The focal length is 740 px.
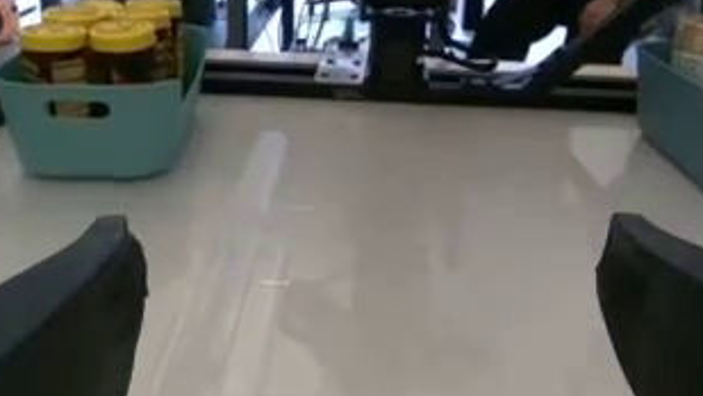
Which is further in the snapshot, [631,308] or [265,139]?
[265,139]

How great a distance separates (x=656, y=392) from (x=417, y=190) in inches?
15.49

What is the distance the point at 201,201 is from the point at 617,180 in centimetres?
28.0

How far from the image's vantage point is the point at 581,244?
43.6cm

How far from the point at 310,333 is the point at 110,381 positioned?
27.0 cm

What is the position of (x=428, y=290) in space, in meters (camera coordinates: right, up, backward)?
(0.039, -0.047, -0.389)

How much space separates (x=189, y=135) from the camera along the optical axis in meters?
0.548

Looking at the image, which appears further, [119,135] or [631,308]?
[119,135]

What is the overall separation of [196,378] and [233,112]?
31.3 centimetres

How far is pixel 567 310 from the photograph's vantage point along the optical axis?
37.9 centimetres

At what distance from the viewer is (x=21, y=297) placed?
0.253 ft

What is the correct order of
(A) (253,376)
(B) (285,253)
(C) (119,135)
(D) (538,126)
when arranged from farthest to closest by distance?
(D) (538,126), (C) (119,135), (B) (285,253), (A) (253,376)

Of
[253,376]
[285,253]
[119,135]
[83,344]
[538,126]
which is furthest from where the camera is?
[538,126]

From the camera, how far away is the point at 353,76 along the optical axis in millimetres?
679

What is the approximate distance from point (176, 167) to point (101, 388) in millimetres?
442

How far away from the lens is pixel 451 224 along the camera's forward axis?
0.450 meters

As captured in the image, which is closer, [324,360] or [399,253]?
[324,360]

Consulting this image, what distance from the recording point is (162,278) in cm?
39.2

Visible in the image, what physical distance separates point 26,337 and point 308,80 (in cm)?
60.8

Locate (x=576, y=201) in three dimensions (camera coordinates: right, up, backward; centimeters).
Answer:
(14.3, -0.1, -48.4)

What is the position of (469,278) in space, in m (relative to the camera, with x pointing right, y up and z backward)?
(0.061, -0.042, -0.399)

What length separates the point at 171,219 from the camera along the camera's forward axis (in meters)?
0.447

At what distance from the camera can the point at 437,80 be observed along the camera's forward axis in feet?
2.228
